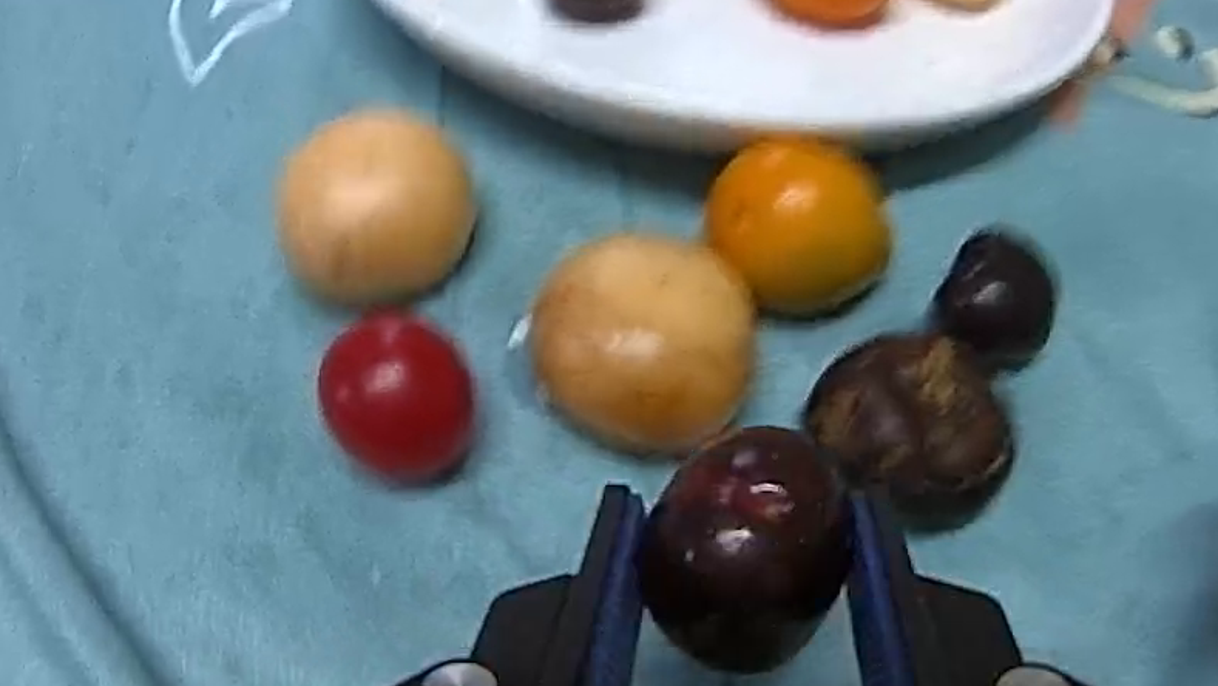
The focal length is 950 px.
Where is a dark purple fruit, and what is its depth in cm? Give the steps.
Pixel: (993, 295)
Edge pixels: (951, 263), (1049, 334)
Apparent span = √((1049 - 951)² + (334 - 263)²) = 121 px
Physical span ≈ 2.8 cm
Distance from the camera = focal length × physical span / apparent span = 950 × 2.8 / 121 = 22.0 cm
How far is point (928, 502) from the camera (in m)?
0.177
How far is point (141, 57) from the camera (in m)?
0.238
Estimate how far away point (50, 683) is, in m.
0.130
